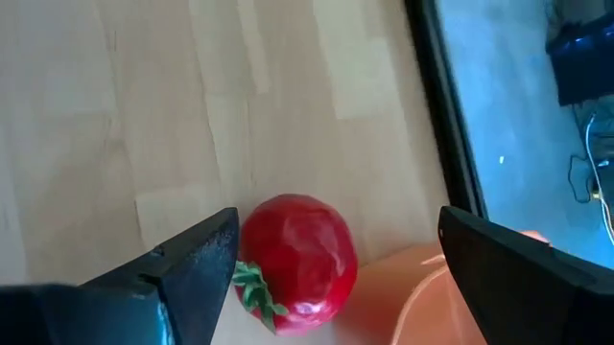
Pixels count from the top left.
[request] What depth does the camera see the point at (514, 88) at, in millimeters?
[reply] Estimated at 1837 mm.
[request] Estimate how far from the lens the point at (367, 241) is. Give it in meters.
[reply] Around 0.225 m.
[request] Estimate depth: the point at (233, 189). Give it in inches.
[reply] Somewhere near 7.3 in.
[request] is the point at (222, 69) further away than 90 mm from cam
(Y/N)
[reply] Y
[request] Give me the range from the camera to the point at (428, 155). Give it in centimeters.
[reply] Looks like 26.6 cm.
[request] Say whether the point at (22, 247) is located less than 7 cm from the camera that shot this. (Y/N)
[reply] N
